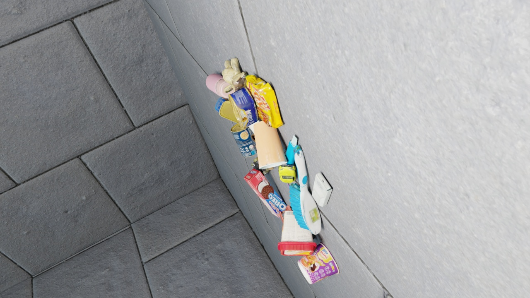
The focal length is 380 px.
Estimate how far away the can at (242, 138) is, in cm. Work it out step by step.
Edges: (237, 123), (251, 156)
Physical size across the line of sight: about 12.8 cm
Size in the image = sqrt((251 - 237)^2 + (156 - 123)^2) = 36 px
Depth = focal length * physical size / size in the image = 380 * 12.8 / 36 = 135.1 cm
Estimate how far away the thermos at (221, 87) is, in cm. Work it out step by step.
Edges: (207, 76), (228, 98)
Physical size across the line of sight: about 10.5 cm
Size in the image = sqrt((228 - 207)^2 + (98 - 76)^2) = 30 px
Depth = focal length * physical size / size in the image = 380 * 10.5 / 30 = 133.0 cm
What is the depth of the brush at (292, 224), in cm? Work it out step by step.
Edges: (288, 205), (288, 241)
Physical size across the line of sight: about 12.3 cm
Size in the image = 241 - 205 = 36 px
Depth = focal length * physical size / size in the image = 380 * 12.3 / 36 = 129.8 cm
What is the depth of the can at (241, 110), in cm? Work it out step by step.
Edges: (236, 90), (251, 124)
Physical size across the line of sight: about 9.9 cm
Size in the image = sqrt((251 - 236)^2 + (124 - 90)^2) = 37 px
Depth = focal length * physical size / size in the image = 380 * 9.9 / 37 = 101.7 cm
